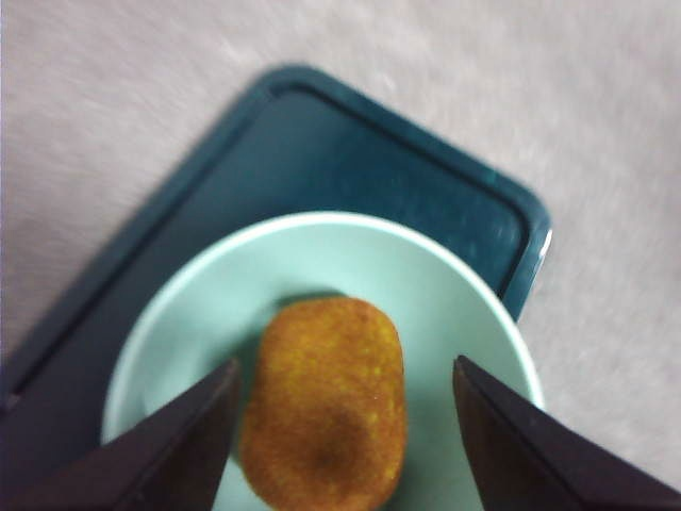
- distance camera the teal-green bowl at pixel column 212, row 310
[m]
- 0.168 meters
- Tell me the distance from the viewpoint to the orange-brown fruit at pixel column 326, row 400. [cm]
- 14.7 centimeters
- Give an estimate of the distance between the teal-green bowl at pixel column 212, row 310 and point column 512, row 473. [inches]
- 4.4 inches
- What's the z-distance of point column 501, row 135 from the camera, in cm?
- 25.5 centimeters
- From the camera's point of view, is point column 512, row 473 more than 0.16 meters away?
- no
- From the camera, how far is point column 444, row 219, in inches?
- 8.9 inches
